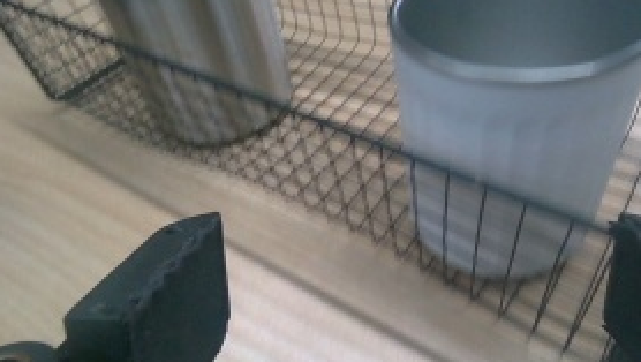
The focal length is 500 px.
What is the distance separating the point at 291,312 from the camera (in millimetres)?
214

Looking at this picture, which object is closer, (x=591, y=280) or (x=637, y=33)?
(x=637, y=33)

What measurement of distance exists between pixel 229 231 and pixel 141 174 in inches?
3.02

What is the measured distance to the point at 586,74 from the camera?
130mm

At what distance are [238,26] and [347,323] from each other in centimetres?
16.2

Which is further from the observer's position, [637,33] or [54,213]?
[54,213]

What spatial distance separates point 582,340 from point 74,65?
388 mm

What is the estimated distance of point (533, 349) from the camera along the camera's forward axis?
0.183 meters

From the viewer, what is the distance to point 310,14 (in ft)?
1.325

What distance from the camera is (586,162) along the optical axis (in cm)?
15.6

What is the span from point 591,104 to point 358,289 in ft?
0.396

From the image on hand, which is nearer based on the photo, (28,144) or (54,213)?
(54,213)

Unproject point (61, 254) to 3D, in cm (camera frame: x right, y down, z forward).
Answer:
(-12.9, 3.8, 26.3)

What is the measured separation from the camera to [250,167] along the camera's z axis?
286 millimetres

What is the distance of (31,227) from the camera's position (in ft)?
0.922

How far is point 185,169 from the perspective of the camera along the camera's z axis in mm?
293

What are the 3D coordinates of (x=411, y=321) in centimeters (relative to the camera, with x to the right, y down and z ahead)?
(3.8, 5.8, 20.0)
